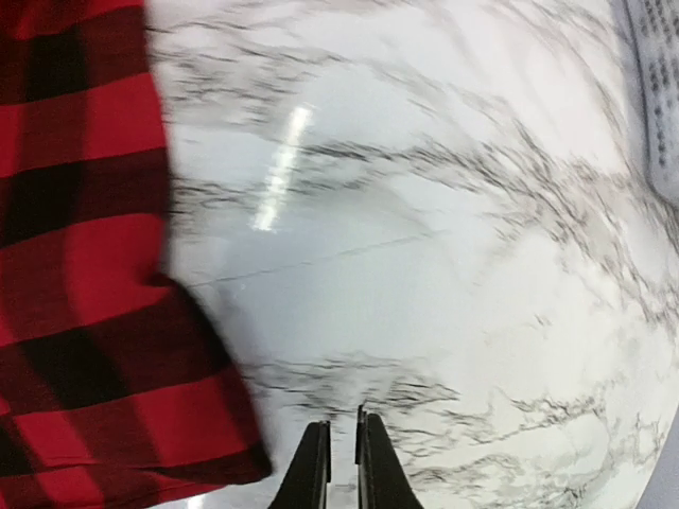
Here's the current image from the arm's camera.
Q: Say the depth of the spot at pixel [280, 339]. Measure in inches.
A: 6.2 in.
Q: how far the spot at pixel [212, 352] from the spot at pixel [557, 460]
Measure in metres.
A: 0.236 m.
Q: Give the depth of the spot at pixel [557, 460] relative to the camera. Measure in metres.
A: 0.191 m.
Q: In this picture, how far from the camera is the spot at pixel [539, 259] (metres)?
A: 0.183 m.
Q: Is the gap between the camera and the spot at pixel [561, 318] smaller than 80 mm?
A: No.
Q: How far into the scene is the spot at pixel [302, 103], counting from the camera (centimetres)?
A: 15.9 cm.
